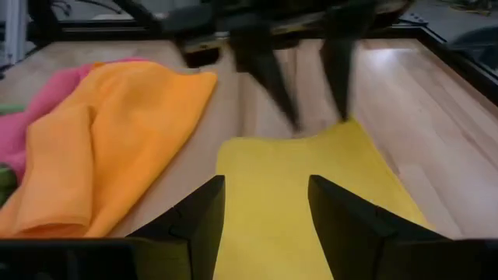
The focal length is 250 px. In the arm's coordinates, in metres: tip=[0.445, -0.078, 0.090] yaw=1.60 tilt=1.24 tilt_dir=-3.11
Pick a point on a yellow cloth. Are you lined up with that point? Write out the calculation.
Yellow cloth: at (270, 249)
Going straight down, the gripper lands at: (265, 276)
Error right in the image ≈ 0.005 m
Error up in the image ≈ 0.019 m
Image right, in the arm's axes = (cos(yaw), sin(yaw)) = (cos(1.60), sin(1.60)) = (-0.029, 1.000)
Image up, in the arm's axes = (-sin(yaw), cos(yaw)) = (-1.000, -0.029)
Move = error right · image right + error up · image up = 0.005 · (-0.029, 1.000) + 0.019 · (-1.000, -0.029) = (-0.019, 0.004) m
Goal = tip + move = (0.445, -0.078) + (-0.019, 0.004) = (0.426, -0.074) m
Length of the move = √((-0.019)² + 0.004²) = 0.019 m
Lined up (within 0.02 m)? 0.019 < 0.02, so yes
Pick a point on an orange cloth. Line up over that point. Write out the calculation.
Orange cloth: at (104, 143)
Going straight down, the gripper lands at: (265, 276)
Error right in the image ≈ -0.145 m
Error up in the image ≈ 0.106 m
Image right, in the arm's axes = (cos(yaw), sin(yaw)) = (cos(1.60), sin(1.60)) = (-0.029, 1.000)
Image up, in the arm's axes = (-sin(yaw), cos(yaw)) = (-1.000, -0.029)
Move = error right · image right + error up · image up = -0.145 · (-0.029, 1.000) + 0.106 · (-1.000, -0.029) = (-0.102, -0.148) m
Goal = tip + move = (0.445, -0.078) + (-0.102, -0.148) = (0.343, -0.226) m
Length of the move = √((-0.102)² + (-0.148)²) = 0.180 m
Lined up before moving (within 0.02 m)? 0.180 ≥ 0.02, so no
